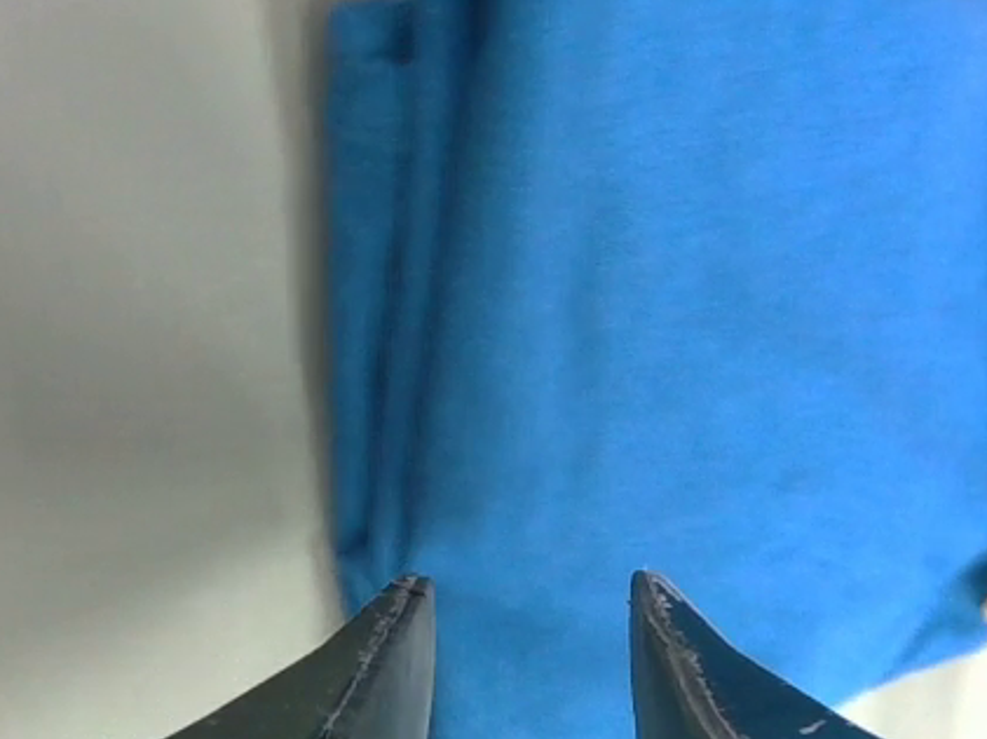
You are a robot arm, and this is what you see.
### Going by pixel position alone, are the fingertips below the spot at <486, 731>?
no

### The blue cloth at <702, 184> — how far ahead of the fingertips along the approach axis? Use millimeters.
71

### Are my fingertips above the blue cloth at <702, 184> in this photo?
no

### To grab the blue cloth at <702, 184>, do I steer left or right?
right

